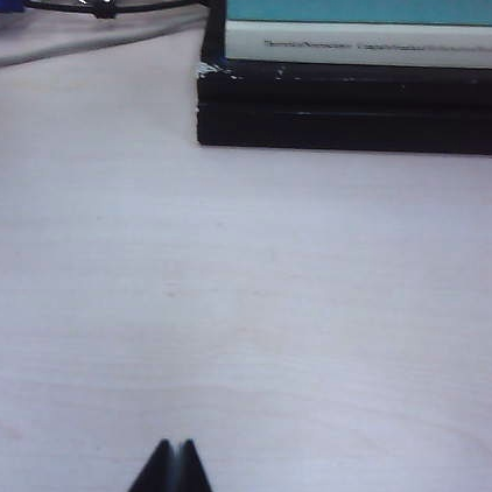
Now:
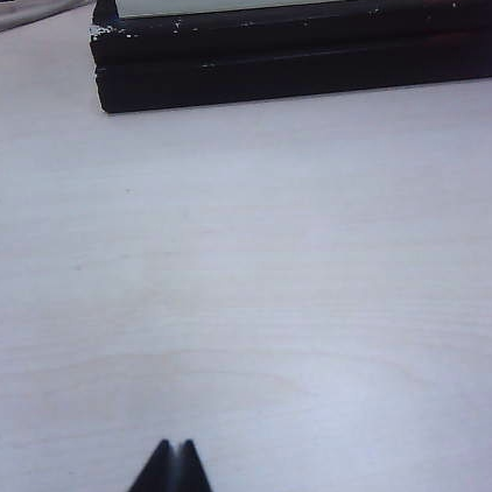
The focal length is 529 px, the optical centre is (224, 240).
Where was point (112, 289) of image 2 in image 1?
[202, 320]
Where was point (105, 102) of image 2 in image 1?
[201, 134]
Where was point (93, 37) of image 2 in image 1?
[201, 75]
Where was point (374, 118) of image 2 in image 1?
[459, 184]
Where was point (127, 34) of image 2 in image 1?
[232, 75]
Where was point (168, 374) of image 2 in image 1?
[254, 413]
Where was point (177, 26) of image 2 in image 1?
[280, 73]
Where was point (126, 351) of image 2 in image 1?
[214, 383]
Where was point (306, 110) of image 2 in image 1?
[391, 166]
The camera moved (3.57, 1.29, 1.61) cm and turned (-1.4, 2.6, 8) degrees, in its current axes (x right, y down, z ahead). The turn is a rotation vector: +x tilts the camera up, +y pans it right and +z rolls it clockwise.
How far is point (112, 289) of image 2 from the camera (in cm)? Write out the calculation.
Match in image 1: (202, 320)
Lens distortion: small
With the camera's turn undone = (202, 320) rotated by (1.4, -2.6, -8) degrees = (189, 311)
Shift in x = 189 − 112 = 77 px
Pixels from centre = 189 − 224 = -35 px
Depth = (focal length × move right − pixels from centre × move ahead) ÷ shift = (529 × 3.57 − (-35) × 1.61) ÷ 77 = (1888.53 − (-56.35)) ÷ 77 = 1944.88 ÷ 77 = 25.3 cm
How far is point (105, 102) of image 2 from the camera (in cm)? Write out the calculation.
Match in image 1: (201, 134)
Lens distortion: small
With the camera's turn undone = (201, 134) rotated by (1.4, -2.6, -8) degrees = (161, 126)
Shift in x = 161 − 105 = 56 px
Pixels from centre = 161 − 224 = -63 px
Depth = (focal length × move right − pixels from centre × move ahead) ÷ shift = (529 × 3.57 − (-63) × 1.61) ÷ 56 = (1888.53 − (-101.43)) ÷ 56 = 1989.96 ÷ 56 = 35.5 cm
